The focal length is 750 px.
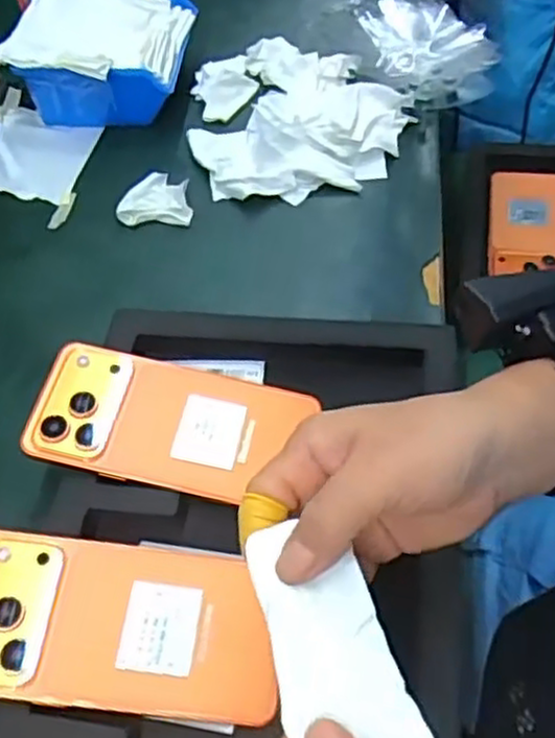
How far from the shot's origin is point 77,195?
59.6cm

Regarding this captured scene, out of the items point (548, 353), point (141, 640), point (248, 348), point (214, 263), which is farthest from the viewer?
point (214, 263)

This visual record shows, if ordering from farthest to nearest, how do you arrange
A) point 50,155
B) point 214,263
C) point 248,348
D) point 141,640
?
point 50,155 → point 214,263 → point 248,348 → point 141,640

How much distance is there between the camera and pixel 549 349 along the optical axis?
348mm

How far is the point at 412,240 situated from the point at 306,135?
0.12m

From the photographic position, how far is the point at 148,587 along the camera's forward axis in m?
0.40

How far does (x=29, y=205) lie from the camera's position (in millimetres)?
591

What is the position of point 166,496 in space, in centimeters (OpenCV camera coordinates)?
(-6.1, 6.8, 42.8)

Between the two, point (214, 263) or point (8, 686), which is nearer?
point (8, 686)

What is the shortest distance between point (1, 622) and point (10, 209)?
0.33m

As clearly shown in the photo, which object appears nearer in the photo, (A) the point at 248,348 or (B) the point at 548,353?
(B) the point at 548,353

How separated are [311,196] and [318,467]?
12.04 inches

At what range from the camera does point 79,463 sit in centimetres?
43.1

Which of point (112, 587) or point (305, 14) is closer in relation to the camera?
point (112, 587)

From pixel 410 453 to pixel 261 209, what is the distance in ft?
1.04

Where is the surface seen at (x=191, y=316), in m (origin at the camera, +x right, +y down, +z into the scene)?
(-0.055, -0.036, 0.484)

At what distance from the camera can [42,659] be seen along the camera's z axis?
1.248 feet

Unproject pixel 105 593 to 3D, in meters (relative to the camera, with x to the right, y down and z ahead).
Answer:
(-0.087, 0.111, 0.397)

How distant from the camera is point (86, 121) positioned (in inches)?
24.99

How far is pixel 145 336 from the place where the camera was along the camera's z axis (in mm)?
482

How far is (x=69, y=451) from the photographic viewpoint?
16.97 inches

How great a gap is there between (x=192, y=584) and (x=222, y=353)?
0.14 m

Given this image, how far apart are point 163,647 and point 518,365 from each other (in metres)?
0.22
